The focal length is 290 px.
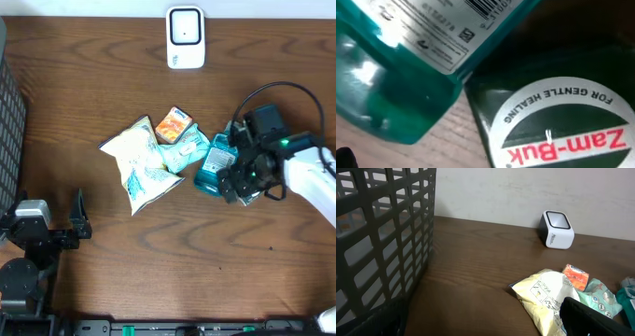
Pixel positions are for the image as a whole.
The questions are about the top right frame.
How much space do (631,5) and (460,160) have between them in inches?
4.09

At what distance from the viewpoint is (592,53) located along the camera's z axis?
0.323ft

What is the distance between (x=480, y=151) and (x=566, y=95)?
0.059 metres

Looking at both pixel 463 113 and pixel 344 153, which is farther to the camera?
pixel 463 113

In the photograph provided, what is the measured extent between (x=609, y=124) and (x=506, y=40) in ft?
0.167

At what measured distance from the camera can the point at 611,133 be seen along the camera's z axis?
10.3 cm

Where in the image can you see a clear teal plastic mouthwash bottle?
(392, 13)

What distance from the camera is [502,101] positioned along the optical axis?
106 millimetres

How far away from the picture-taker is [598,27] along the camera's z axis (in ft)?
0.372

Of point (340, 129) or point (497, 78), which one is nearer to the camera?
point (497, 78)

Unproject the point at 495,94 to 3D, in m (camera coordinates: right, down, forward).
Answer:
(0.004, 0.004, 0.106)

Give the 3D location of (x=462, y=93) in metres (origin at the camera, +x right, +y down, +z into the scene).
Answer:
(-0.010, 0.004, 0.135)

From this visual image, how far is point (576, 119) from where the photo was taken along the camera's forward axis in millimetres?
104

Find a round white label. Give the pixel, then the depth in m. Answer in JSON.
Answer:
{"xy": [563, 136], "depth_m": 0.106}

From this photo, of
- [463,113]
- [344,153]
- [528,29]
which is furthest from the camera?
[463,113]

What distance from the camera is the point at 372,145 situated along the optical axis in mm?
153

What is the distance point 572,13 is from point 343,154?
0.311 feet

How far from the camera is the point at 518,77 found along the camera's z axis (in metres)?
0.104

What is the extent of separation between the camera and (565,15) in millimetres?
114
